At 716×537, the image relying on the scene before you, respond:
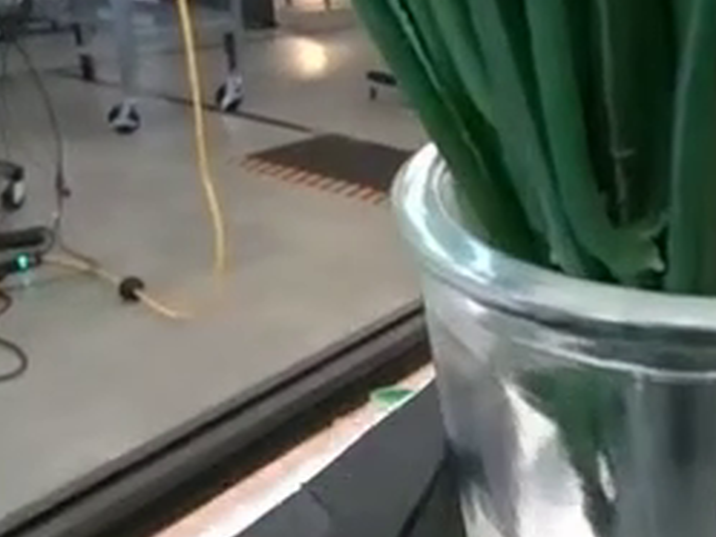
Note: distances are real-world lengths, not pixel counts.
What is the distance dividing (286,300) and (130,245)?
25.02 inches

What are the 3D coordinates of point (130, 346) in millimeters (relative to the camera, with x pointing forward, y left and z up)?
(2268, 499, -176)

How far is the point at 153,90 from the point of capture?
453.7 cm

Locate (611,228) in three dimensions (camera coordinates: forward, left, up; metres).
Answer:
(0.067, -0.019, 0.003)

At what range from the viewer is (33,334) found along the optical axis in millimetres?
2362

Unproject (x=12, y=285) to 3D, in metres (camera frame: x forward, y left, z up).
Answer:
(2.640, 0.872, -0.043)

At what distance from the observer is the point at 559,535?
7.8 cm

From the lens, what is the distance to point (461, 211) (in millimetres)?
77

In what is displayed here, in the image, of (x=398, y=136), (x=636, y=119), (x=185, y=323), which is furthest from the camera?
(x=398, y=136)

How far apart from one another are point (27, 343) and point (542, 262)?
7.778 ft

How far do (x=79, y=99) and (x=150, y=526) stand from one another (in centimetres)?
424.2

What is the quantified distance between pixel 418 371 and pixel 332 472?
0.316 m

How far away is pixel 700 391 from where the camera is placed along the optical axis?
0.065m

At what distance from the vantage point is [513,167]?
70 mm

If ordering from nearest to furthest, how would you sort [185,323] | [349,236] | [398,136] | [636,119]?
1. [636,119]
2. [185,323]
3. [349,236]
4. [398,136]

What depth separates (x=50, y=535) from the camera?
0.926ft

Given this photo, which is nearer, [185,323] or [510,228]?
[510,228]

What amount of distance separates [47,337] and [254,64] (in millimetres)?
3052

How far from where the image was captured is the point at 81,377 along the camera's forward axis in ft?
7.068

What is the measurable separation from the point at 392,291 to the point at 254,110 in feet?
6.614

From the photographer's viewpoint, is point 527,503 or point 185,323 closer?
point 527,503

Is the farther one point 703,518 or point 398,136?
point 398,136

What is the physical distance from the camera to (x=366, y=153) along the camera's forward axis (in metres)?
3.620
